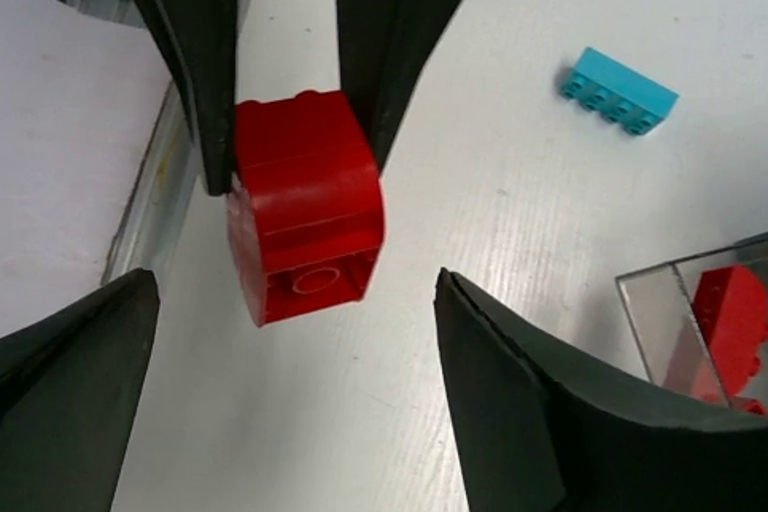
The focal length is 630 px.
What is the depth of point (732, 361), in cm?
26.8
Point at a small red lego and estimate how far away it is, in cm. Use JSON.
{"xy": [306, 210], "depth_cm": 14.6}
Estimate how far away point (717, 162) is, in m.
0.40
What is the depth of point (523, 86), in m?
0.42
